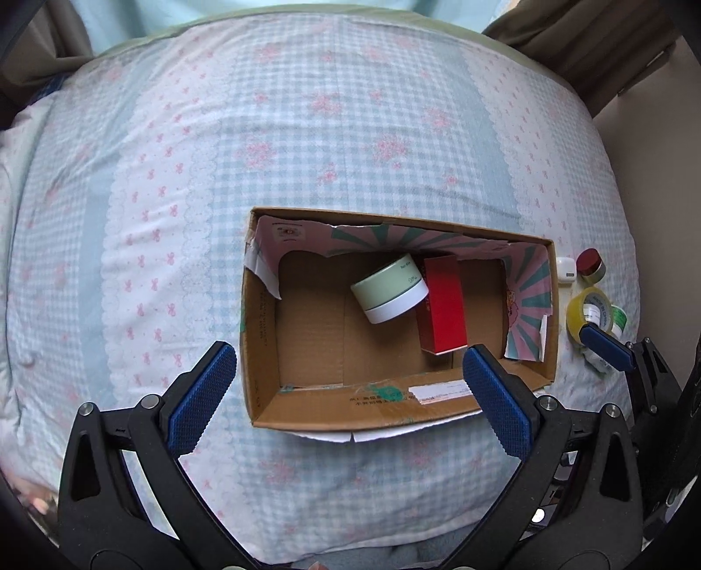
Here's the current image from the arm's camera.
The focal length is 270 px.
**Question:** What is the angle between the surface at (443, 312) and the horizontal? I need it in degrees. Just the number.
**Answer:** 0

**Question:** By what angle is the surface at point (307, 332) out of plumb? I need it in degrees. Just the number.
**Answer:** 87

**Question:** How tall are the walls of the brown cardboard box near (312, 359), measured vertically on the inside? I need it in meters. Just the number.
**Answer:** 0.095

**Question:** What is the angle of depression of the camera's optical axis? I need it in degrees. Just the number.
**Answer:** 81

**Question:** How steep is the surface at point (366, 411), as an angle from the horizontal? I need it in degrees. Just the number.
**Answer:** 82

